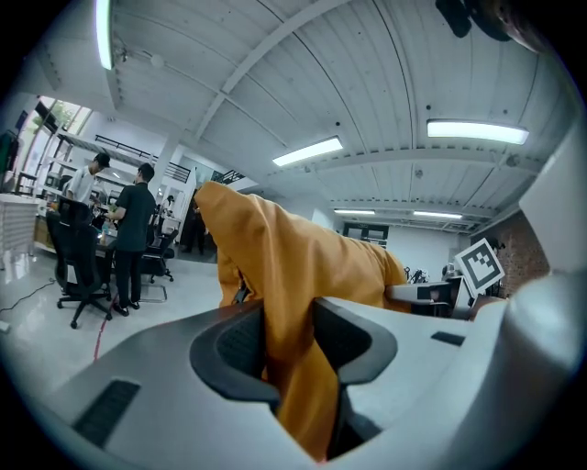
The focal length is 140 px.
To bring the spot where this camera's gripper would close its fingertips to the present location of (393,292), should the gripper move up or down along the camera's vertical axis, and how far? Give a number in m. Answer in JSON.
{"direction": "down", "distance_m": 0.036}

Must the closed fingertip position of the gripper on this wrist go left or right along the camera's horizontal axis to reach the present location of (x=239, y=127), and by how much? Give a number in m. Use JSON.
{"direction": "left", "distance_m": 0.889}

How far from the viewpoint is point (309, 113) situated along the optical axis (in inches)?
58.55

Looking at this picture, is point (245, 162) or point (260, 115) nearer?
point (260, 115)

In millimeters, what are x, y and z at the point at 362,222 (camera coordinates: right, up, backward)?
(2783, 414, -5075)

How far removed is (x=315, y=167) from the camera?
2.58 m

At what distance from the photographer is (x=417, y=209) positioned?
9.163 ft

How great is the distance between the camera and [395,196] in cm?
295.2

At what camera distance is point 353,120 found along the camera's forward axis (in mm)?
1418

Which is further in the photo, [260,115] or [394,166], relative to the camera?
[394,166]

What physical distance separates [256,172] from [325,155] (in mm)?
1868

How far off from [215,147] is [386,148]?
128.53 inches

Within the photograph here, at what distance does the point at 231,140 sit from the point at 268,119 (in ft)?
3.43

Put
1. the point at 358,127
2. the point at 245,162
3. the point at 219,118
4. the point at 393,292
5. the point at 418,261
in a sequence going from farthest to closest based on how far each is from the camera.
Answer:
the point at 418,261 > the point at 245,162 > the point at 219,118 > the point at 358,127 > the point at 393,292

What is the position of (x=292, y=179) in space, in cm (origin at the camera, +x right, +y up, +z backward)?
(0.8, 143.3, -354.6)

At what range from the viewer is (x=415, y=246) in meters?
3.92

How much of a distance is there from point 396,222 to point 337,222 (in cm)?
219.8

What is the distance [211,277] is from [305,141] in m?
3.35

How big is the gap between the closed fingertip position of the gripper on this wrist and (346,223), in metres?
6.05

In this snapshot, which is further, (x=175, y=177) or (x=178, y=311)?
(x=175, y=177)

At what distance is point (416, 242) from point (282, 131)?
535.7 centimetres

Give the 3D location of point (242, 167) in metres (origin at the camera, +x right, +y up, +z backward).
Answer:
(-1.198, 1.601, -3.085)

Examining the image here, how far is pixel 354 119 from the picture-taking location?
4.592 feet

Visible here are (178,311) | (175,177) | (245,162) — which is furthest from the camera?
(175,177)

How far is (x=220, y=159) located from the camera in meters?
2.66

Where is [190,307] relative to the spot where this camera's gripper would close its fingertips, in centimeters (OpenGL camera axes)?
(-138.9, -95.5, -139.3)

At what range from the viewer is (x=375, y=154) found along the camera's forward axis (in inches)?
71.96
